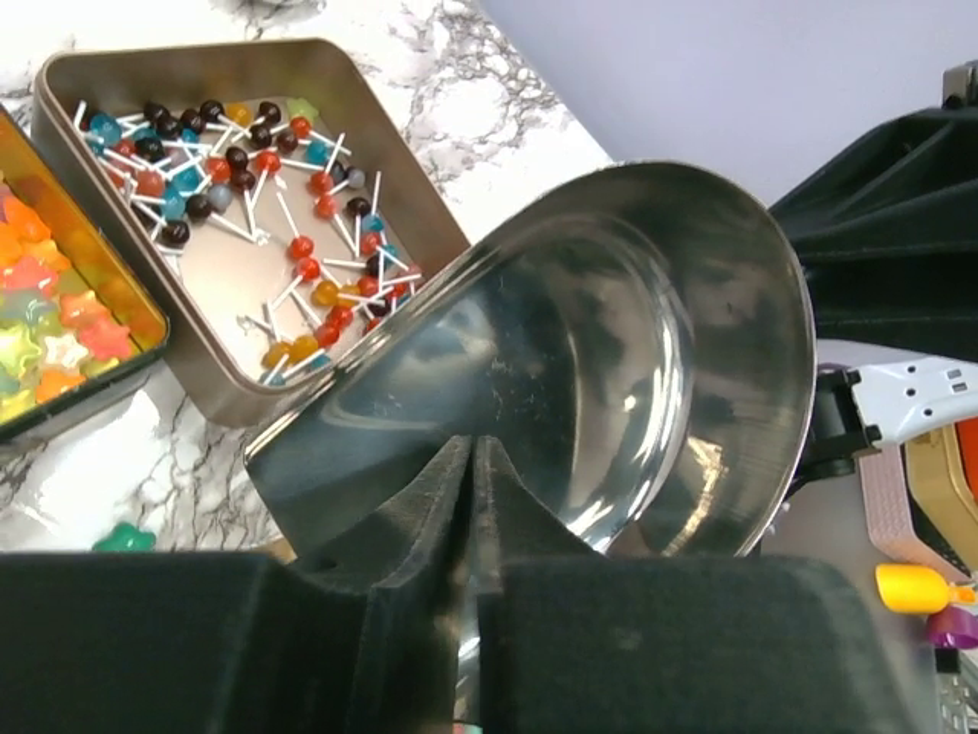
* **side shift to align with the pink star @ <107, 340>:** left by 0.177m
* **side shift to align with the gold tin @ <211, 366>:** left by 0.124m
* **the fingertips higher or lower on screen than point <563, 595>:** higher
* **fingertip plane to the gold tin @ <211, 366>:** 0.099m
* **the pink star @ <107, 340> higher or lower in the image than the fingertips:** higher
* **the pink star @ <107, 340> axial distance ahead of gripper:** 0.112m
